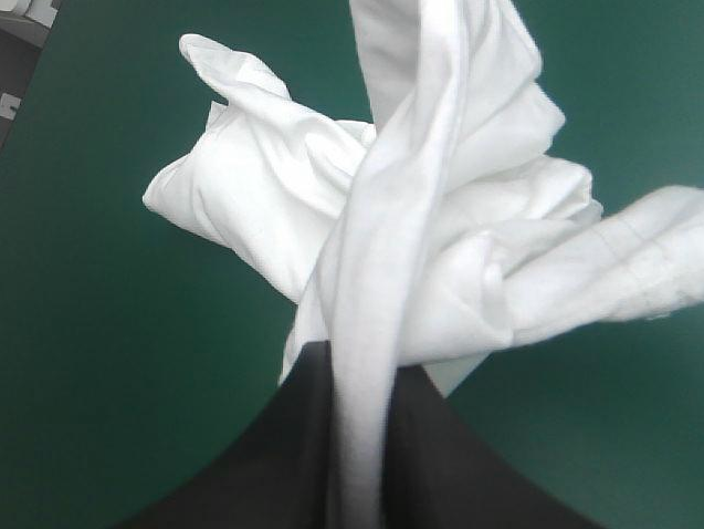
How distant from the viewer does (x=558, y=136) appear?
1.058 feet

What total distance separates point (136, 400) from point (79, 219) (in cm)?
21.2

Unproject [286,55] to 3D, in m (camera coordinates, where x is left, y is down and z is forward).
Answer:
(0.055, -0.176, 0.454)

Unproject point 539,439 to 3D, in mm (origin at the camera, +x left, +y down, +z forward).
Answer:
(-101, 94, 300)

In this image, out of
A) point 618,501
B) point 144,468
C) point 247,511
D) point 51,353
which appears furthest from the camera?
point 51,353

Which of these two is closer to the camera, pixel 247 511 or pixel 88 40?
pixel 247 511

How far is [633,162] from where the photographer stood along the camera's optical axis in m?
0.298

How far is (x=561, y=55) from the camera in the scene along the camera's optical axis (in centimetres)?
33.0

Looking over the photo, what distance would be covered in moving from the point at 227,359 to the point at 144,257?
0.145 meters

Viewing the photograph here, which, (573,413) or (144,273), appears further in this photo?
(144,273)

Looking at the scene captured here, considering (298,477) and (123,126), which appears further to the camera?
(123,126)

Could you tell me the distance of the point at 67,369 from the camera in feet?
1.720

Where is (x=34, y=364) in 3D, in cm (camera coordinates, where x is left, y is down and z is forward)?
(31.6, 9.9, 55.5)

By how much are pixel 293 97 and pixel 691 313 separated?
31.6cm

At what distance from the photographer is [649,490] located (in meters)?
0.271

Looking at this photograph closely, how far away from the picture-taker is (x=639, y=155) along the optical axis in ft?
0.977

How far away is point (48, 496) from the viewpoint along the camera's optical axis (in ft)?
1.651

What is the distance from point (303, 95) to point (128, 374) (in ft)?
0.920

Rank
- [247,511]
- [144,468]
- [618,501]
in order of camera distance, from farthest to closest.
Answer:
[144,468] > [618,501] > [247,511]

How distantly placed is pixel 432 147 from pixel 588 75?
262mm

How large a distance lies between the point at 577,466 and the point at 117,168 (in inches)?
18.89

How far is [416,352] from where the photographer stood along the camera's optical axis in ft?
0.367

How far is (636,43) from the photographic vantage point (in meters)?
0.309
